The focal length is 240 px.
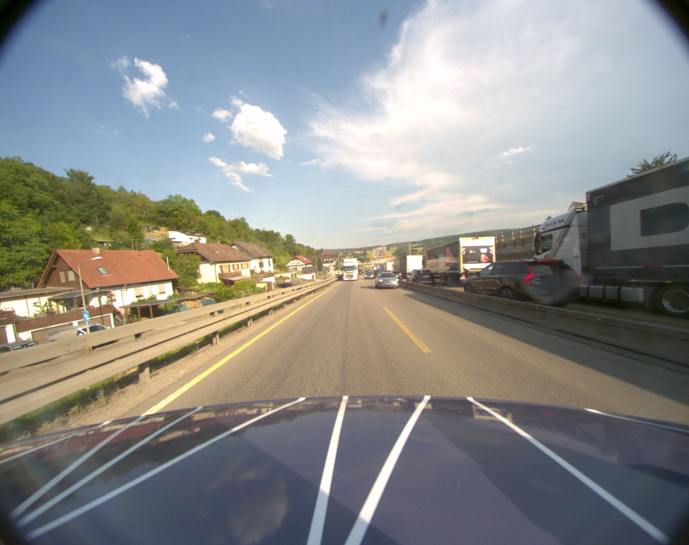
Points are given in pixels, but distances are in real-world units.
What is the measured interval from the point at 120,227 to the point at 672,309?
288 ft

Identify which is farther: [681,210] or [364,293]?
[364,293]

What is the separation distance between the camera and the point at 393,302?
12470 mm

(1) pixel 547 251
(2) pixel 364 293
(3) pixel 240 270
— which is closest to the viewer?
(1) pixel 547 251

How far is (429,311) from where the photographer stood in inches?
369

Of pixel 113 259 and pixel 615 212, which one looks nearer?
pixel 615 212

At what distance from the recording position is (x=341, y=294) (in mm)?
18083

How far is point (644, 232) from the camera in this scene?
688cm

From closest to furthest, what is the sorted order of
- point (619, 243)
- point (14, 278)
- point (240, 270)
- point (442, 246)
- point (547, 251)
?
point (619, 243), point (547, 251), point (442, 246), point (14, 278), point (240, 270)

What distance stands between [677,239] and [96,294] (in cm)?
4242

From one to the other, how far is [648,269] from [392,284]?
15283mm

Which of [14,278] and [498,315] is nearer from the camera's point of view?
[498,315]

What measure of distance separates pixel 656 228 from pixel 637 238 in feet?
1.57

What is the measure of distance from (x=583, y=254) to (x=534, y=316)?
5126 millimetres

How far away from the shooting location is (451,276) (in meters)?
20.2

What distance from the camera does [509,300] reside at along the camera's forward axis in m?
8.46

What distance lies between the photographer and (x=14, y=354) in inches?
671

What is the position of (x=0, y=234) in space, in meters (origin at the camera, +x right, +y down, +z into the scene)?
(-37.57, -4.37, 26.29)

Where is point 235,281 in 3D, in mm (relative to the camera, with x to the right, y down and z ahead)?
(-22413, 1386, 48962)

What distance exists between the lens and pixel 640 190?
696 centimetres

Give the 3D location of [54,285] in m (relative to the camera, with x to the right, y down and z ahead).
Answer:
(-34.39, 1.25, 28.55)

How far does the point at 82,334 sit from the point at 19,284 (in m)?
17.2

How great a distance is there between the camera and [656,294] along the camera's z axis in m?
6.69
